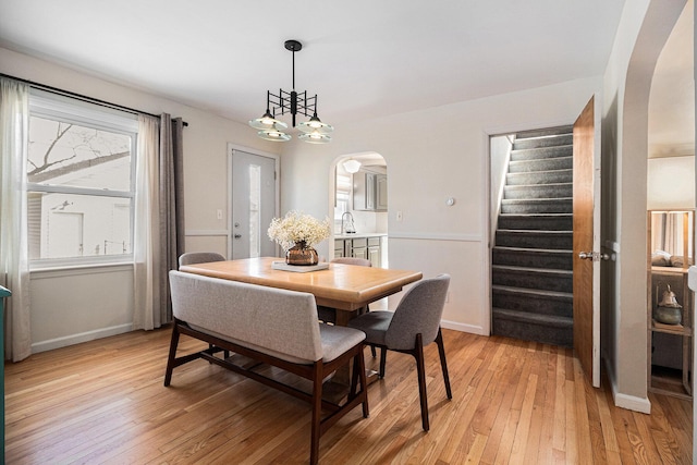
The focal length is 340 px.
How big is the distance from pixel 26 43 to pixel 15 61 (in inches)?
10.8

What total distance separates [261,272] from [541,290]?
292cm

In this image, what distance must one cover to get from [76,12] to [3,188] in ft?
4.74

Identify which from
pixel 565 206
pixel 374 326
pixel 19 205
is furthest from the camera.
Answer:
pixel 565 206

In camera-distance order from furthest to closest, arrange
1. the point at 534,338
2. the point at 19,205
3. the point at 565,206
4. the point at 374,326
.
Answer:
the point at 565,206, the point at 534,338, the point at 19,205, the point at 374,326

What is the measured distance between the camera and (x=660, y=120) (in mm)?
3145

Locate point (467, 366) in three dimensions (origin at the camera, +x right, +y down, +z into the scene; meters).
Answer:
(0.93, 1.05, 2.68)

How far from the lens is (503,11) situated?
2.07 metres

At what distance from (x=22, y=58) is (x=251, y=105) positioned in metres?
1.83

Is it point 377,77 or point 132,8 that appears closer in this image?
point 132,8

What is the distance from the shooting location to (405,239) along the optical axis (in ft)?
13.0

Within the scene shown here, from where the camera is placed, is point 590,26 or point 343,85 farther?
point 343,85

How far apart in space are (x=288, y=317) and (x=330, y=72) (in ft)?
7.21

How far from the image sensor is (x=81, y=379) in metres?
2.40

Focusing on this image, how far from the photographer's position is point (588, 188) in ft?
7.69

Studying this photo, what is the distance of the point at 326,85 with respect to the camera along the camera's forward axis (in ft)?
10.4

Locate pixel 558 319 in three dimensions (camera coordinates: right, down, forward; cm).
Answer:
(197, 82, 323)

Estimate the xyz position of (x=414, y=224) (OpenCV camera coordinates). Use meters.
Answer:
(0.75, -0.09, 3.88)

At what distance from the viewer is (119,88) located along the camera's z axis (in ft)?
10.6

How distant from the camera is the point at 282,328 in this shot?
1.62 m

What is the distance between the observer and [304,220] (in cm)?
246

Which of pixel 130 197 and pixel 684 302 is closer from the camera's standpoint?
pixel 684 302

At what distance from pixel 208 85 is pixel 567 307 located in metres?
4.03
